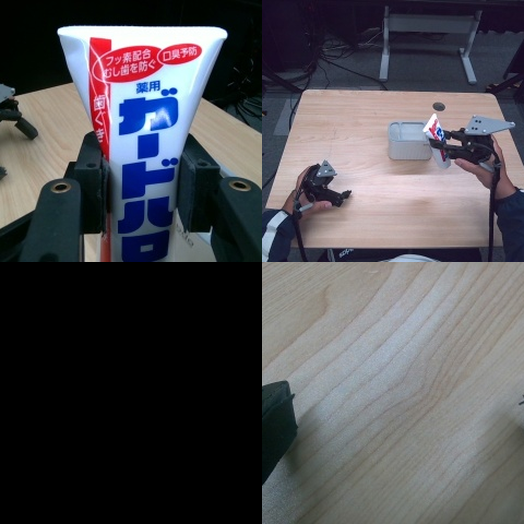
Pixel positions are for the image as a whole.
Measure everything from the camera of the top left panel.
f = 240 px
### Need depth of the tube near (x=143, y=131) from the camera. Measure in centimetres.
7.9 centimetres from the camera.

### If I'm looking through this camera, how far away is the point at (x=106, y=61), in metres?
The camera is 0.072 metres from the point at (x=106, y=61).

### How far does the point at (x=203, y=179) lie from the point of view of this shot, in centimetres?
Estimated at 7.6 centimetres.

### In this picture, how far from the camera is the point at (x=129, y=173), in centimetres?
Close to 8.2 centimetres.

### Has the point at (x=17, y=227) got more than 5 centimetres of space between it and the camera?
yes

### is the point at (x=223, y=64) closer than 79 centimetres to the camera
no

